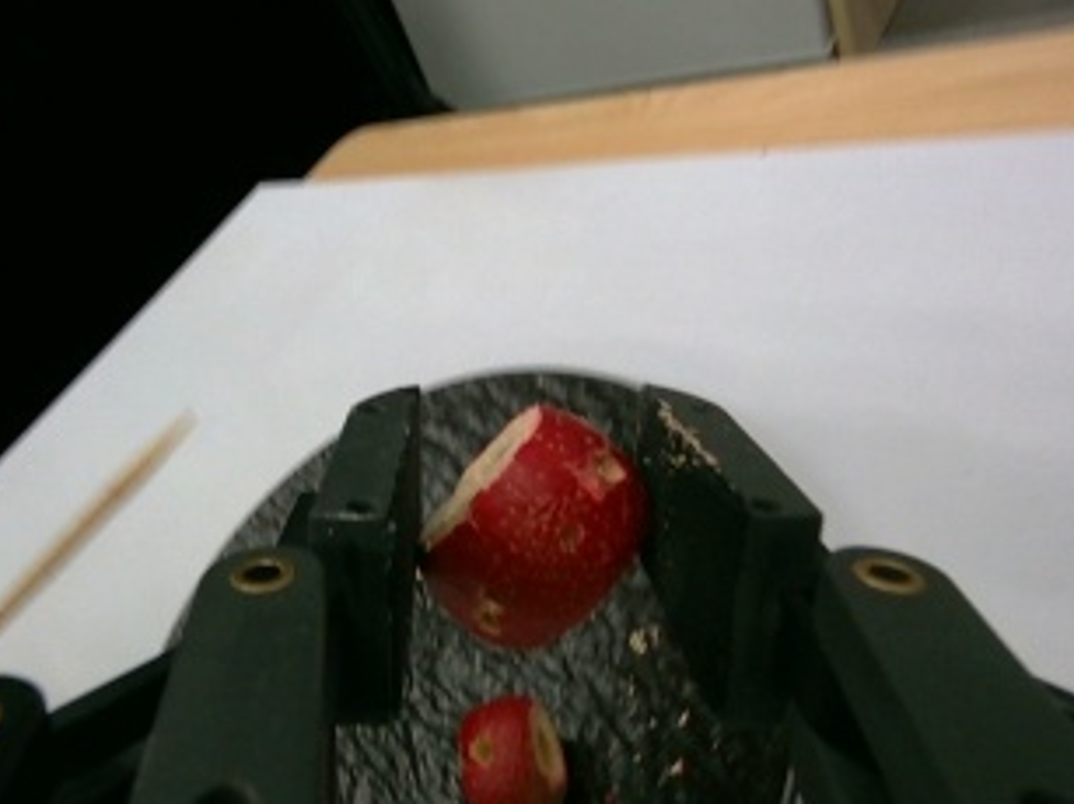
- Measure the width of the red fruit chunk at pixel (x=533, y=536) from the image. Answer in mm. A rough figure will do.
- about 29 mm
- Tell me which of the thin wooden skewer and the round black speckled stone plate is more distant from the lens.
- the thin wooden skewer
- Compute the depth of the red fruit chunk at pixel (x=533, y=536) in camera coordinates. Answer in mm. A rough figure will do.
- about 90 mm
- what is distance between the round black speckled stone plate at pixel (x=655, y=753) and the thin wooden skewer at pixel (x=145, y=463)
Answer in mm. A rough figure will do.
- about 323 mm
